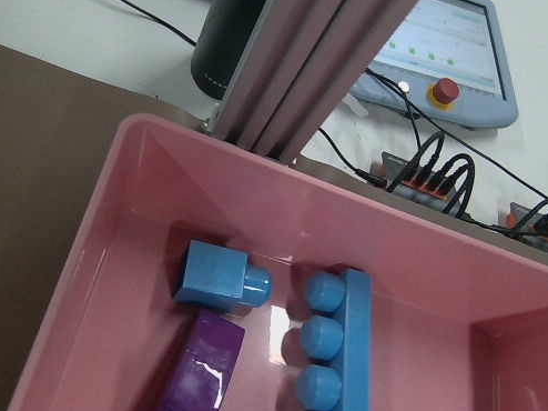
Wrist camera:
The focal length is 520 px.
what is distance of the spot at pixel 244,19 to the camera About 44.3 cm
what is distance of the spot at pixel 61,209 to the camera About 33.0 cm
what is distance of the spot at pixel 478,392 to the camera About 38.3 cm
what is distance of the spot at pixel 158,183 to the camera About 31.0 cm
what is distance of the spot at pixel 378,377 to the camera About 36.2 cm
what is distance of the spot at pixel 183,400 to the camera About 27.8 cm
